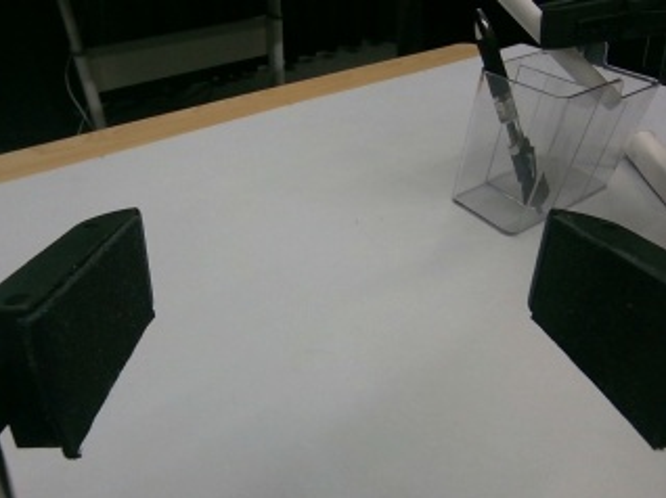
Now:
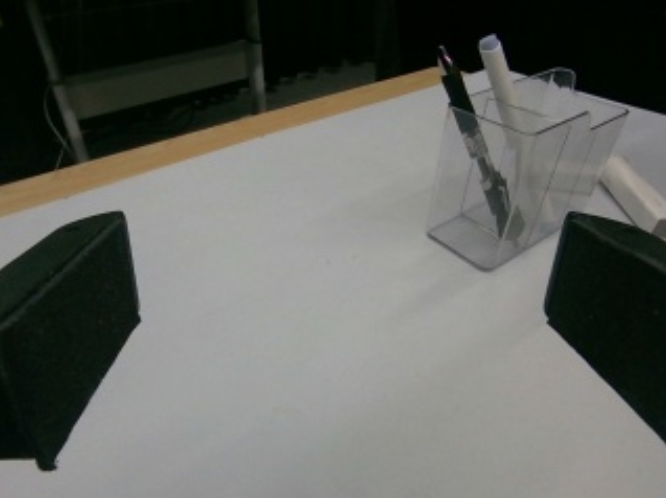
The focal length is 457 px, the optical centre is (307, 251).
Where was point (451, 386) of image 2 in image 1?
[474, 337]
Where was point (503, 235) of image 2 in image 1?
[528, 202]
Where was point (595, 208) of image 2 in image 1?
[618, 181]
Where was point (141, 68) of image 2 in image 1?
[161, 41]
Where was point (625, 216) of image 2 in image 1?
[649, 189]
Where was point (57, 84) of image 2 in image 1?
[79, 55]
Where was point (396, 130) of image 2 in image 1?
[422, 103]
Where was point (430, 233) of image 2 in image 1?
[456, 199]
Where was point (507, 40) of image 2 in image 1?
hidden
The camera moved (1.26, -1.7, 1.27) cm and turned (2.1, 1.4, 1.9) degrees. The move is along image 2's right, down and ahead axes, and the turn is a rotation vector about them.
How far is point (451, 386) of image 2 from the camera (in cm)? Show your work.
In image 1: (474, 337)
Lens distortion: small
With the camera's turn undone = (474, 337) rotated by (-2.1, -1.4, -1.9) degrees = (466, 348)
Shift in y = 348 - 386 = -38 px
Pixels from centre = 348 - 251 = 97 px
Depth = (focal length * move down - pixels from centre * move ahead) / shift = (457 * (-1.7) - 97 * 1.27) / (-38) = (-776.9 - 123.19) / (-38) = -900.09 / (-38) = 23.7 cm
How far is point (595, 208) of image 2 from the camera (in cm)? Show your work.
In image 1: (618, 181)
Lens distortion: small
With the camera's turn undone = (618, 181) rotated by (-2.1, -1.4, -1.9) degrees = (598, 189)
Shift in y = 189 - 208 = -19 px
Pixels from centre = 189 - 251 = -62 px
Depth = (focal length * move down - pixels from centre * move ahead) / shift = (457 * (-1.7) - (-62) * 1.27) / (-19) = (-776.9 - (-78.74)) / (-19) = -698.16 / (-19) = 36.7 cm
